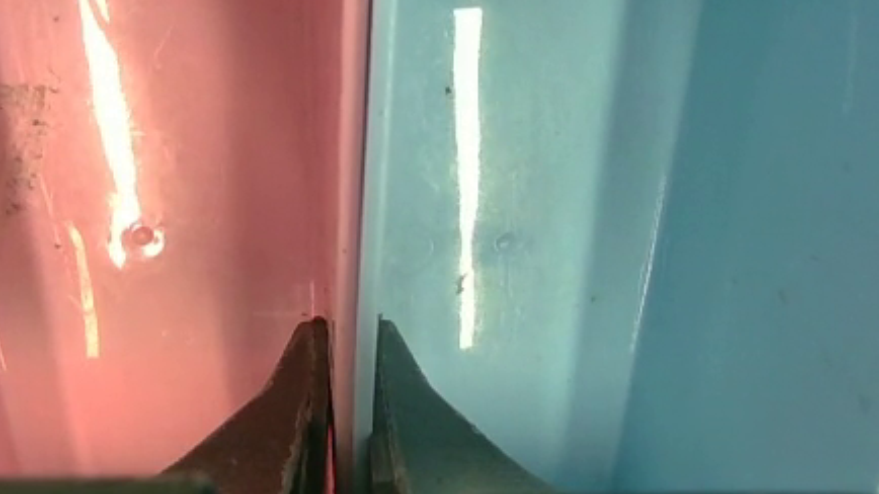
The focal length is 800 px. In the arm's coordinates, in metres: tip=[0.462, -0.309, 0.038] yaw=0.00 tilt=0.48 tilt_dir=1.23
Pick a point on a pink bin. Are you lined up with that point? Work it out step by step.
Pink bin: at (63, 120)
Where the gripper would land: (333, 286)
Gap right in the image: about -0.050 m
Gap up in the image: about 0.037 m
Image right, in the arm's axes = (cos(yaw), sin(yaw)) = (cos(0.00), sin(0.00)) = (1.000, 0.000)
Image up, in the arm's axes = (-sin(yaw), cos(yaw)) = (0.000, 1.000)
Move = gap right * image right + gap up * image up = -0.050 * (1.000, 0.000) + 0.037 * (0.000, 1.000) = (-0.050, 0.037) m
Goal = tip + move = (0.462, -0.309) + (-0.050, 0.037) = (0.412, -0.272) m
Length of the move = sqrt((-0.050)^2 + 0.037^2) = 0.062 m
Lined up (within 0.02 m)? 0.062 >= 0.02, so no
